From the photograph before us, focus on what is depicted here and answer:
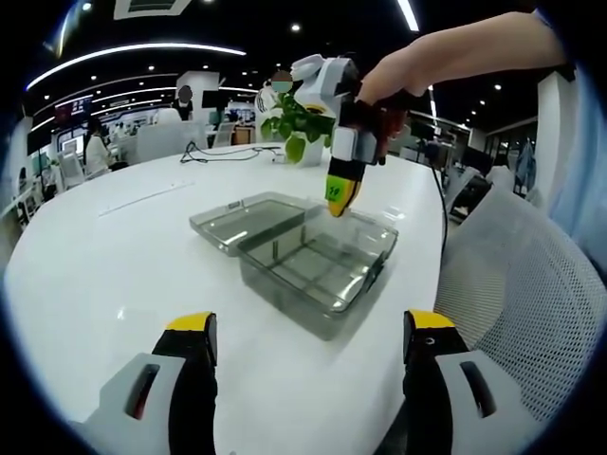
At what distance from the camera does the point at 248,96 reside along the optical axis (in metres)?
4.298

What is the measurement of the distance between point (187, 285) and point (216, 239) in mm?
63

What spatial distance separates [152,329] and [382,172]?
91.9 cm

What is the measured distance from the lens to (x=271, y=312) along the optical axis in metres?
0.171

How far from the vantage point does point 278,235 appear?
22.6cm

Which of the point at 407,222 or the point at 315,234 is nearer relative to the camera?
the point at 315,234

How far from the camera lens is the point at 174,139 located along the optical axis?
2.856 feet

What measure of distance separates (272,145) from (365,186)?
76.2cm

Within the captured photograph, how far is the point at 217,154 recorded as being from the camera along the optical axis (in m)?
0.832

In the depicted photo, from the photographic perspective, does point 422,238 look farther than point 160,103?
No

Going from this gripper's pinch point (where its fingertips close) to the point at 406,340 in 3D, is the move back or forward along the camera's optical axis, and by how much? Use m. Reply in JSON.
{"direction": "back", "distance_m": 0.029}

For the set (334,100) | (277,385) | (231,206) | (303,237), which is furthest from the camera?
(231,206)

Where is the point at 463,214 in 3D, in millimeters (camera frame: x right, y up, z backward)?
(2144, 161, -2163)

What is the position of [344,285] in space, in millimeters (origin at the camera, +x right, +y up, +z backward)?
(40, -65, -211)

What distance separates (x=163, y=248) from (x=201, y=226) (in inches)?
2.71

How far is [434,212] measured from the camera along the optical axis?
0.464 metres

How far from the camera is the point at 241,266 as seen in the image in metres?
0.184

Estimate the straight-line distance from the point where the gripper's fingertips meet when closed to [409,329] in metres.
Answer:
0.058

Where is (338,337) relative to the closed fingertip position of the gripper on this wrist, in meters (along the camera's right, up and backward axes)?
(0.022, -0.038, -0.038)

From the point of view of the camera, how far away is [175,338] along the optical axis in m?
0.070

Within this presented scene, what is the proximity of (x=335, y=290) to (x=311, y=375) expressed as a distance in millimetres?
98

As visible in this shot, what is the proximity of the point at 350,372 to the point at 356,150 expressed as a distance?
19.9cm

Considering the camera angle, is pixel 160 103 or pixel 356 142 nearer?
pixel 356 142

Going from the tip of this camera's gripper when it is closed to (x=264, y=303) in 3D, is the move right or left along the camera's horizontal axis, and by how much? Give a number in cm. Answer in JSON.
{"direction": "left", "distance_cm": 4.6}

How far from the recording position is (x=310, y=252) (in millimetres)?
258

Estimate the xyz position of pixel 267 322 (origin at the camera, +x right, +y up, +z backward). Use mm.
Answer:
(-36, -85, -160)

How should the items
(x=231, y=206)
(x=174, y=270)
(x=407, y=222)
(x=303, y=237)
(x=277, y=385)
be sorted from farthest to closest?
1. (x=407, y=222)
2. (x=231, y=206)
3. (x=303, y=237)
4. (x=174, y=270)
5. (x=277, y=385)
